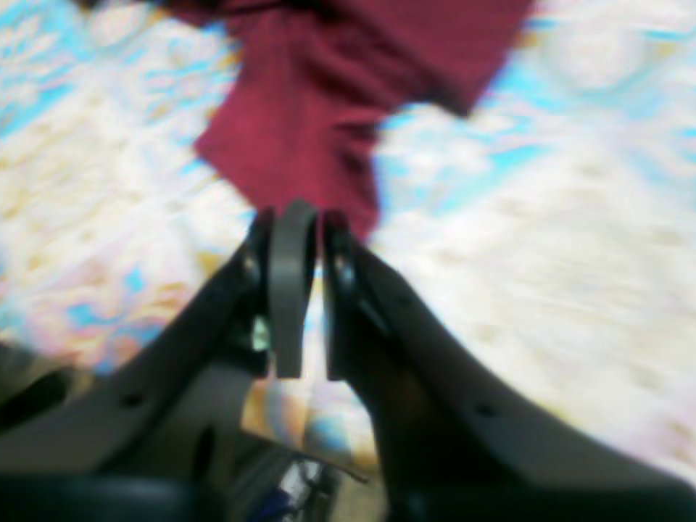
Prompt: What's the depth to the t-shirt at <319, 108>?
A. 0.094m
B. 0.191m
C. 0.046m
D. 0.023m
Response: B

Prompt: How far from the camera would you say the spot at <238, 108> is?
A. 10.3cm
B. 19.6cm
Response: B

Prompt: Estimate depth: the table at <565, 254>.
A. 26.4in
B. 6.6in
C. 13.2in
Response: B

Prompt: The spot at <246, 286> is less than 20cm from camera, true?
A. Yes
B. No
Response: A

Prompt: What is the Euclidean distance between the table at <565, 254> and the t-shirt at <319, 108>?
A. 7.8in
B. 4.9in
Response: B

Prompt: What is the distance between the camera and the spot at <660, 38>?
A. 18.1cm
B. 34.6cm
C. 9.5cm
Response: A

